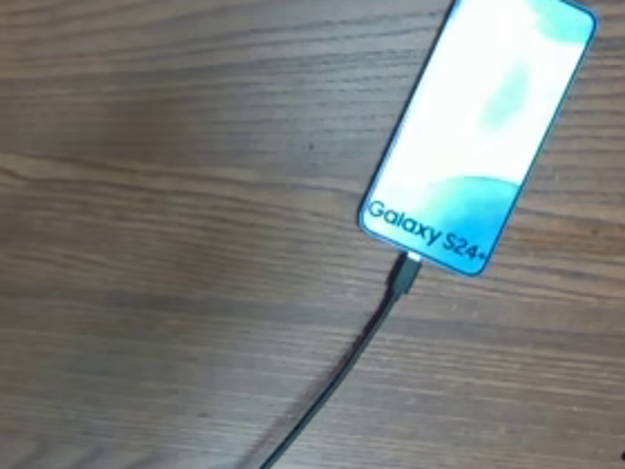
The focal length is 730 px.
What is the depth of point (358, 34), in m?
0.397
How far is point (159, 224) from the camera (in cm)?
40.3
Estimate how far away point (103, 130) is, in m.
0.400
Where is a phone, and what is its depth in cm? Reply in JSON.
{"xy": [510, 50], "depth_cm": 38.9}
